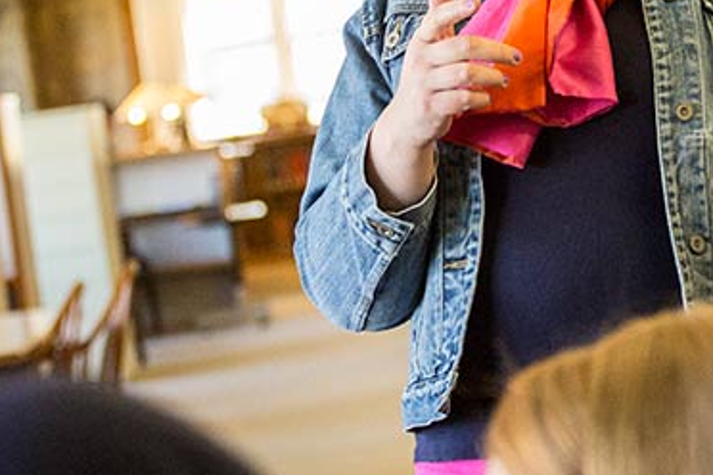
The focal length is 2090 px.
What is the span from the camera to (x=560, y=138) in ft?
5.98

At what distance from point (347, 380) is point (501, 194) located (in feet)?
29.3

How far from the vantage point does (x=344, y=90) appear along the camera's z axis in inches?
76.8

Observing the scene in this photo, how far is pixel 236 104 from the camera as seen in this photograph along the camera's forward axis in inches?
797

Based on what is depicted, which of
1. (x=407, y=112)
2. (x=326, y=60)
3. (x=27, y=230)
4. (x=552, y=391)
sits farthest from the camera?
(x=326, y=60)

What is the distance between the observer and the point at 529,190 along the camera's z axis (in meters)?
1.81

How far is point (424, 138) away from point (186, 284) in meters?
12.8

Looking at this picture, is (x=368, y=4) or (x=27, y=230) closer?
(x=368, y=4)

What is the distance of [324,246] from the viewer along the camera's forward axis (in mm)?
1895

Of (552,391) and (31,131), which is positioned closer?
(552,391)

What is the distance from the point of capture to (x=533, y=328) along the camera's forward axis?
1.78 m

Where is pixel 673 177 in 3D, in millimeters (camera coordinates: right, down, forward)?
(268, -51, 1767)

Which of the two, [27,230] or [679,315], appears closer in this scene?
[679,315]

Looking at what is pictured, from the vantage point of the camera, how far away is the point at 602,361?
88cm

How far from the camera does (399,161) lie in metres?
1.78

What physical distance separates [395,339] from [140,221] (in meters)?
2.76

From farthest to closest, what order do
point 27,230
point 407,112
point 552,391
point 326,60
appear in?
point 326,60 → point 27,230 → point 407,112 → point 552,391

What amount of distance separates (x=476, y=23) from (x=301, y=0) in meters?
18.2

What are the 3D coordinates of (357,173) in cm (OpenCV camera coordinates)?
(0, -6, 183)

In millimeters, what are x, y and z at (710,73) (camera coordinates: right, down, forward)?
(307, -142, 1811)

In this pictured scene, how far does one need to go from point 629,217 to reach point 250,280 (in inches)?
646

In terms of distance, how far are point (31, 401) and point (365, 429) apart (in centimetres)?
831

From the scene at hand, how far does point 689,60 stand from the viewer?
1.81 meters
